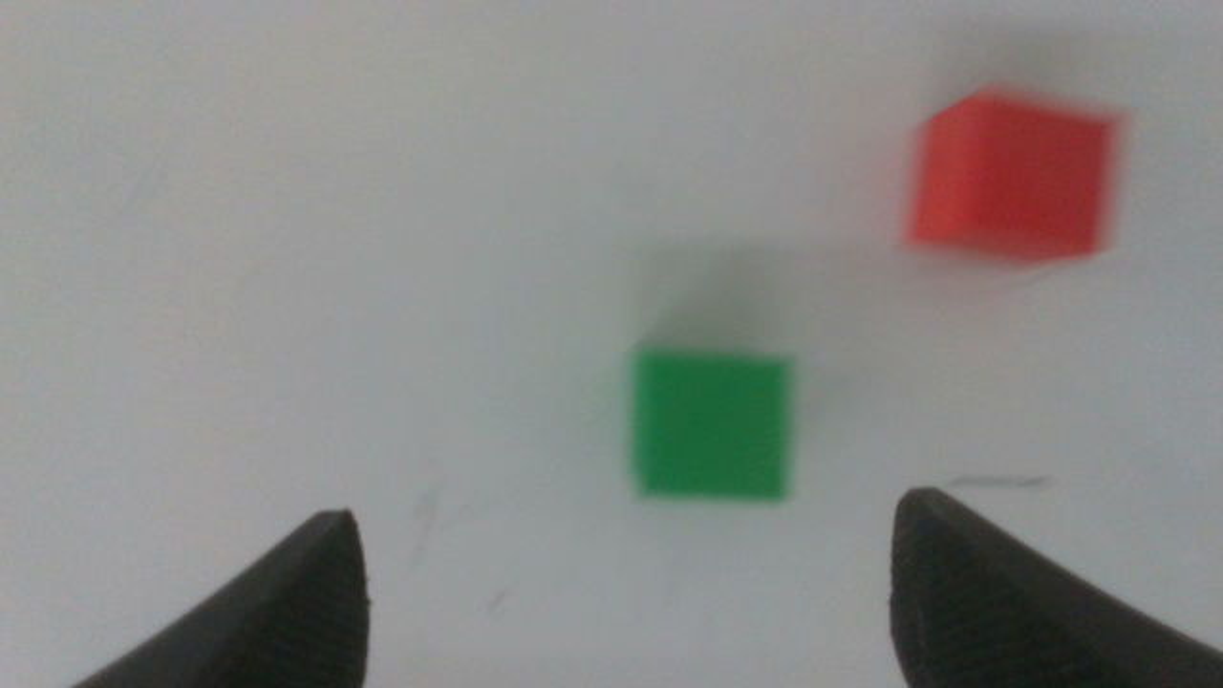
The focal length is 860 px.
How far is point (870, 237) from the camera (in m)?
0.335
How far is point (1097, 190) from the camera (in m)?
0.275
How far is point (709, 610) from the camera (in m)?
0.329
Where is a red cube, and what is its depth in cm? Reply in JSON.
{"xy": [1017, 151], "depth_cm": 27.6}
